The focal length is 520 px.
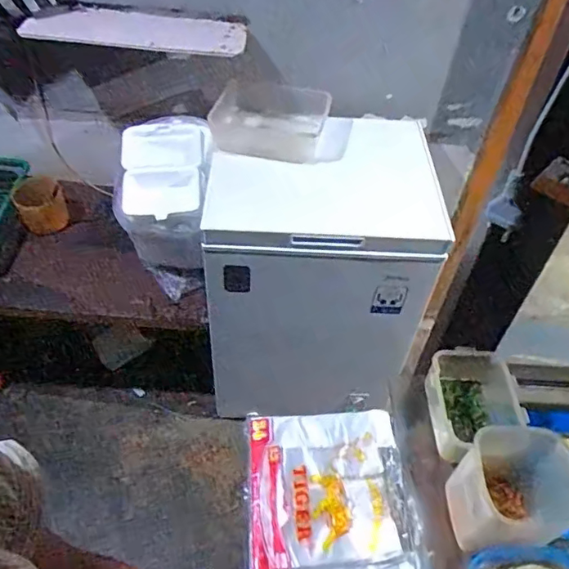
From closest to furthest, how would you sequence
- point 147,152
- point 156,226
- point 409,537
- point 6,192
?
1. point 409,537
2. point 156,226
3. point 147,152
4. point 6,192

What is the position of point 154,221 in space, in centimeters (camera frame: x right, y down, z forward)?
(-30.3, -14.6, 122.6)

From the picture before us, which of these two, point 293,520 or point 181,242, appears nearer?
point 293,520

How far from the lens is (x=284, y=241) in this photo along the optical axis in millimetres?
1159

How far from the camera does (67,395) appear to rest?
5.788ft

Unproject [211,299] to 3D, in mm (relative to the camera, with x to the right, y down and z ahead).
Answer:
(-186, 38, 1331)

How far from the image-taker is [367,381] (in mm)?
1582

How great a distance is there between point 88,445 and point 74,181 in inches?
33.26

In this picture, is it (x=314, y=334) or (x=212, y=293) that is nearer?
(x=212, y=293)

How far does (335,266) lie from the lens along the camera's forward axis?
3.925ft

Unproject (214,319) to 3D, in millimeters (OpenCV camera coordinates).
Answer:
(-185, 92, 1390)

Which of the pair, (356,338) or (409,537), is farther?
(356,338)

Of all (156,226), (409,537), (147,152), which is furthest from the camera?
(147,152)

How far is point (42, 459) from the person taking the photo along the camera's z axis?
1.65m

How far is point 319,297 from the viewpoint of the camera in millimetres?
1309

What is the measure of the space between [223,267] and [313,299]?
24.4 cm

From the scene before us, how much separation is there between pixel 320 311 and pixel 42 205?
868 millimetres

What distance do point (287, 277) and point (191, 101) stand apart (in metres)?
0.60

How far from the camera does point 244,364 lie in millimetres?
1567

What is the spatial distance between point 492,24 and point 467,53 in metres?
0.11

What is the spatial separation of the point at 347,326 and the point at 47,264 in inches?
33.41

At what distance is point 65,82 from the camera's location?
1.41 metres

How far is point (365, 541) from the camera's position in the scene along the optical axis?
65.2 centimetres
